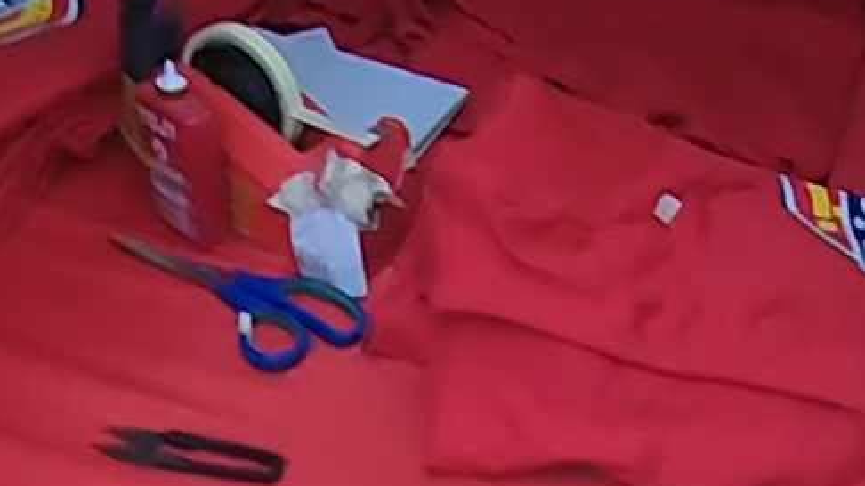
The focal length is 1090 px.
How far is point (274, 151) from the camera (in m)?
0.637
